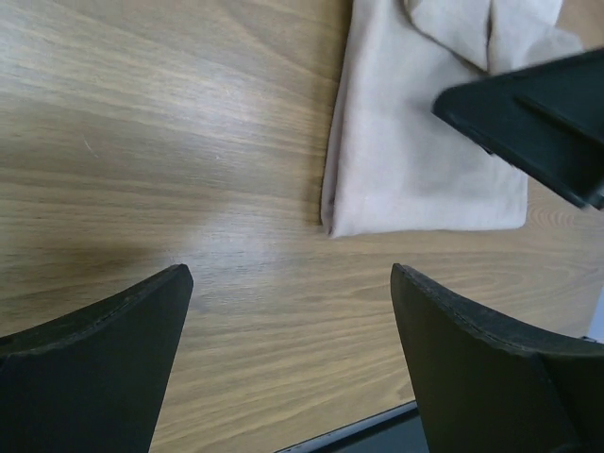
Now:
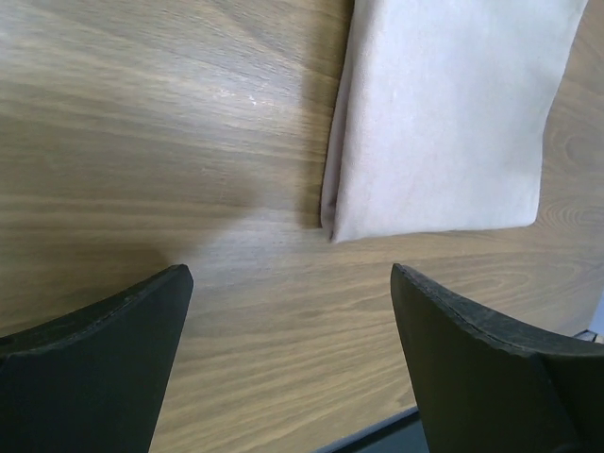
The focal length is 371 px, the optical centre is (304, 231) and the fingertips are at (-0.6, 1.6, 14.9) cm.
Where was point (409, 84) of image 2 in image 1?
[399, 95]
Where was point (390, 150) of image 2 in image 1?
[382, 154]
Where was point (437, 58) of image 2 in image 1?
[424, 72]
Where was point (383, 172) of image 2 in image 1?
[377, 174]
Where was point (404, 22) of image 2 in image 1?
[393, 41]
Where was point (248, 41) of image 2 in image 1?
[258, 47]
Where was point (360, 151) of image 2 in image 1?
[356, 154]
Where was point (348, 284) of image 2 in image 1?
[348, 273]
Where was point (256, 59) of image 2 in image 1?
[264, 62]
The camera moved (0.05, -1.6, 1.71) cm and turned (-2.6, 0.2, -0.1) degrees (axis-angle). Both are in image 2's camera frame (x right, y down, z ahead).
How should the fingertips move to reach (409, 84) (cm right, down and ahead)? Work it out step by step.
Match in image 1: (399, 95)
Lens distortion: small
Without the rotation = (399, 95) rotated by (2.6, -0.2, 0.1) degrees = (400, 76)
Shift in x = 400 - 409 = -9 px, too small to triangulate
Depth by eye: about 18.3 cm
Right of the camera = (x - centre x) * depth / focal length = (409 - 304) * 18.3 / 371 = 5.2 cm
Down from the camera = (y - centre y) * depth / focal length = (84 - 231) * 18.3 / 371 = -7.3 cm
Offset = (right, down, depth) - fingertips = (5.2, -7.3, 18.3) - (-0.6, 1.6, 14.9) = (5.8, -8.9, 3.4) cm
Between the fingers? no
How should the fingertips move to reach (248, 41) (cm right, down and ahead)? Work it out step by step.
Match in image 1: (258, 47)
Lens distortion: small
Without the rotation = (258, 47) rotated by (2.6, -0.2, 0.1) degrees = (256, 25)
Shift in y = 25 - 41 = -16 px
Pixels from centre = 25 - 231 = -206 px
Depth = (focal length * move down - pixels from centre * move ahead) / shift = (371 * (-1.6) - (-206) * 1.71) / (-16) = (-593.6 - (-352.26)) / (-16) = -241.34 / (-16) = 15.1 cm
Right of the camera = (x - centre x) * depth / focal length = (248 - 304) * 15.1 / 371 = -2.3 cm
Down from the camera = (y - centre y) * depth / focal length = (41 - 231) * 15.1 / 371 = -7.7 cm
Offset = (right, down, depth) - fingertips = (-2.3, -7.7, 15.1) - (-0.6, 1.6, 14.9) = (-1.7, -9.3, 0.2) cm
Between the fingers? no
